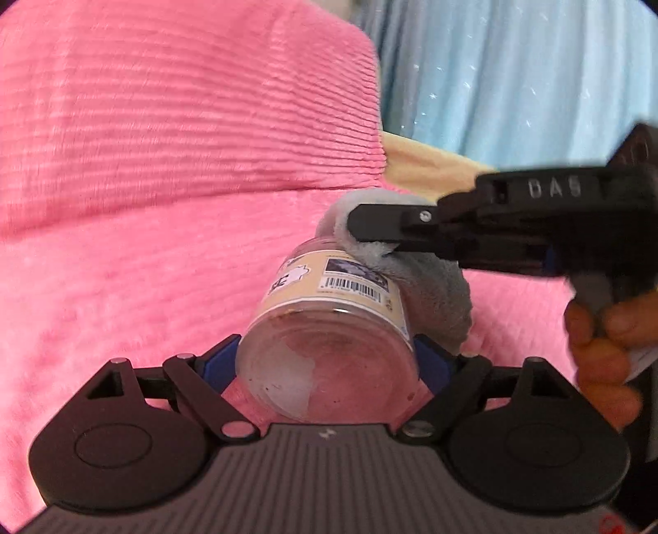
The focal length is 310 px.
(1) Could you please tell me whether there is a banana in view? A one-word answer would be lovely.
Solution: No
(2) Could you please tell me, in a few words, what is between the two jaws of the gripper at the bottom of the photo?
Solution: A clear container with a label
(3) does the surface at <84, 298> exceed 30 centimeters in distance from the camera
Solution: No.
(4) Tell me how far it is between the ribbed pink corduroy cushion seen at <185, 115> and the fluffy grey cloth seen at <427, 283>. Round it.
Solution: Roughly 37 centimeters.
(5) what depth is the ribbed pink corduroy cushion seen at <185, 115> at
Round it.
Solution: Roughly 33 centimeters.
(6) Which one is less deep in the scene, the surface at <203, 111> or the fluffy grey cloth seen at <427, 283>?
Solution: The fluffy grey cloth seen at <427, 283>.
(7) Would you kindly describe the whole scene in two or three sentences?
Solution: A black gripper reaches in from the bottom of the photo towards a clear, labelled container, while a second black gripper held by a hand comes in from the right with a fluffy grey item. They are in front of a surface covered in ribbed pink fabric. A shiny light blue curtain hangs in the background.
